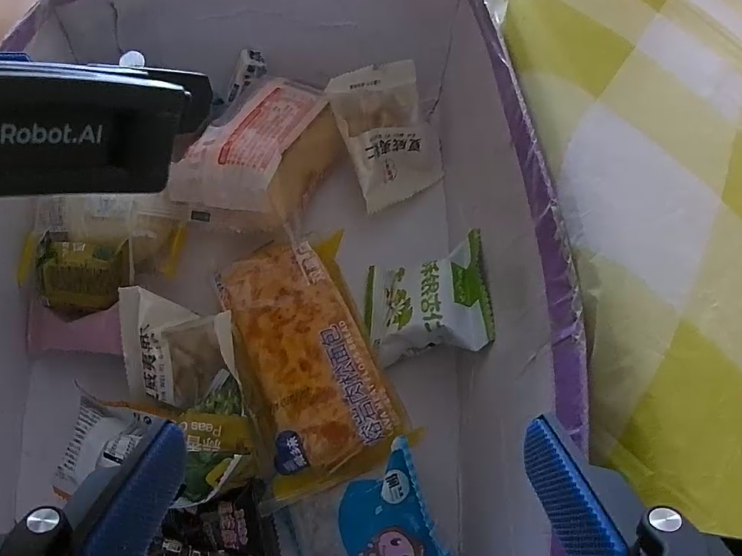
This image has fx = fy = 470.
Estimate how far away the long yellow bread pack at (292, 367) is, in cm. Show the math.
Physical size ≈ 6.0 cm
Endpoints: (240, 384), (367, 344)
Size in the image = √((367 − 240)² + (384 − 344)²) = 133 px
Depth = focal length × physical size ÷ size in the image = 470 × 6.0 ÷ 133 = 21.2 cm
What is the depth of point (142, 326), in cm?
19.9
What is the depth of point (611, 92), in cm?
14.9
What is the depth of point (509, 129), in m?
0.172
